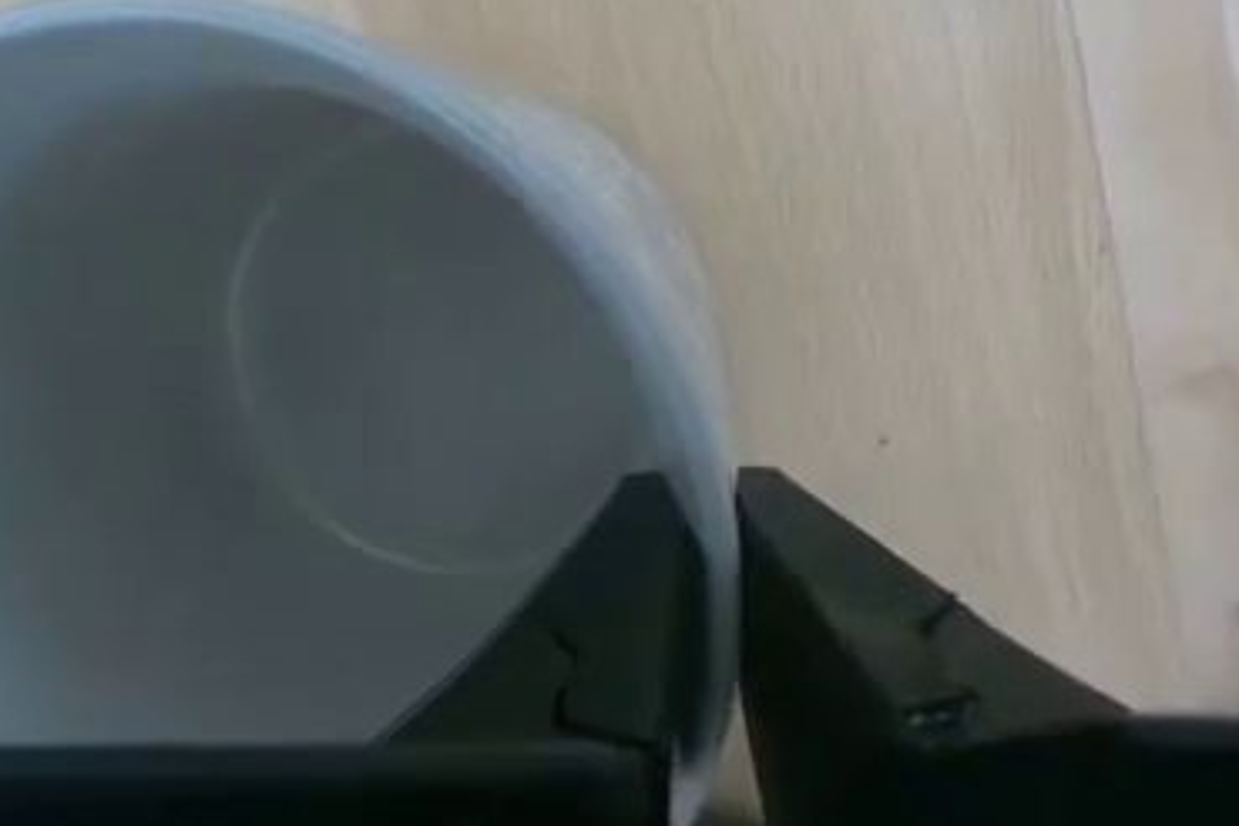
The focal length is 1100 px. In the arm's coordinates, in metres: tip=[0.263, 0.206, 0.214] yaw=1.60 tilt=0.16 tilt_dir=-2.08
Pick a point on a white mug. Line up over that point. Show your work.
White mug: pixel (176, 387)
Going straight down, the gripper lands at: (707, 307)
Offset right in the image ≈ -0.078 m
Offset up in the image ≈ -0.006 m
Image right, in the arm's axes = (cos(yaw), sin(yaw)) = (cos(1.60), sin(1.60)) = (-0.029, 1.000)
Image up, in the arm's axes = (-sin(yaw), cos(yaw)) = (-1.000, -0.029)
Move = offset right × image right + offset up × image up = -0.078 × (-0.029, 1.000) + (-0.006) × (-1.000, -0.029) = (0.008, -0.078) m
New position = tip + move = (0.263, 0.206) + (0.008, -0.078) = (0.271, 0.128) m
Length of the move = √(0.008² + (-0.078)²) = 0.078 m
Lined up to begin with (within 0.02 m)? 0.078 ≥ 0.02, so no
